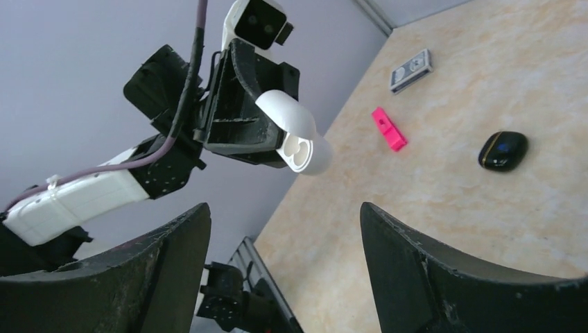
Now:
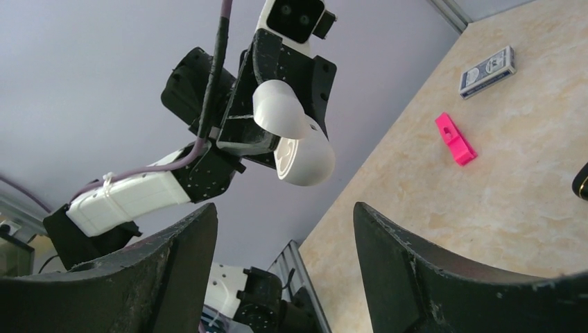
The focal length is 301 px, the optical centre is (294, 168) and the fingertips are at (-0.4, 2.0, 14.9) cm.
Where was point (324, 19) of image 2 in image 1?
[285, 29]
